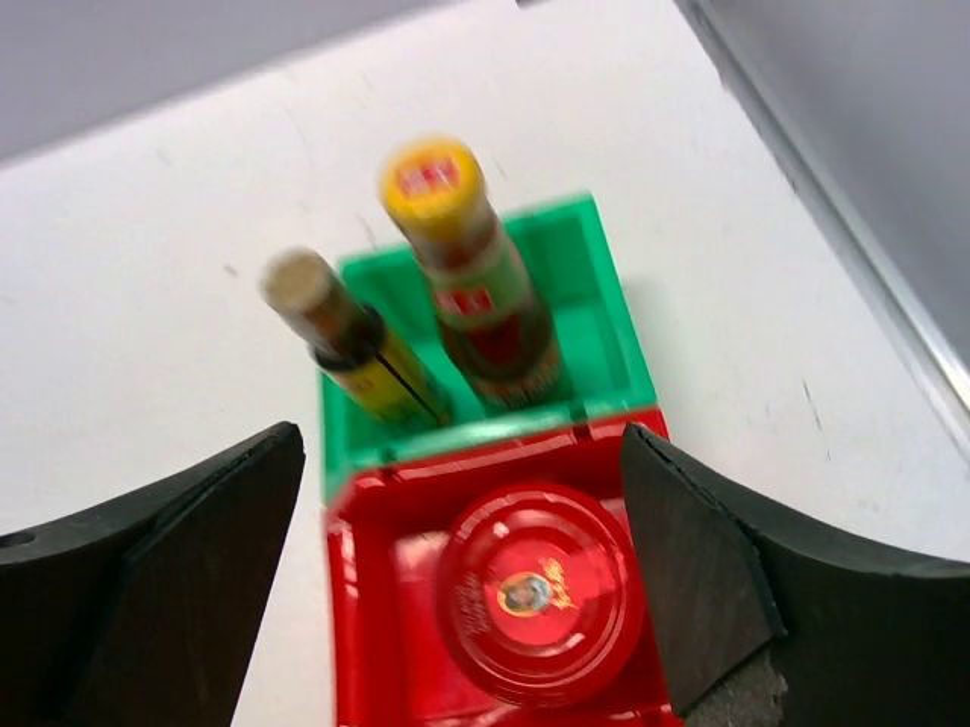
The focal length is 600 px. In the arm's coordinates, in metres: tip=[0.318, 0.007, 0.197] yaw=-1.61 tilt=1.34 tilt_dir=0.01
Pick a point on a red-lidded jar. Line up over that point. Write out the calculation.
Red-lidded jar: at (540, 589)
Spot straight below the gripper: (502, 491)
Gap right in the picture ~ 0.011 m
Gap up in the picture ~ -0.031 m
Picture right, in the arm's axes = (cos(yaw), sin(yaw)) = (cos(-1.61), sin(-1.61)) = (-0.039, -0.999)
Picture up, in the arm's axes = (-sin(yaw), cos(yaw)) = (0.999, -0.039)
Move = gap right * picture right + gap up * picture up = 0.011 * (-0.039, -0.999) + (-0.031) * (0.999, -0.039) = (-0.031, -0.010) m
Target = tip + move = (0.318, 0.007) + (-0.031, -0.010) = (0.287, -0.003) m
Distance to move = sqrt((-0.031)**2 + (-0.010)**2) = 0.033 m
Lined up to begin with (within 0.02 m)? 0.033 >= 0.02, so no
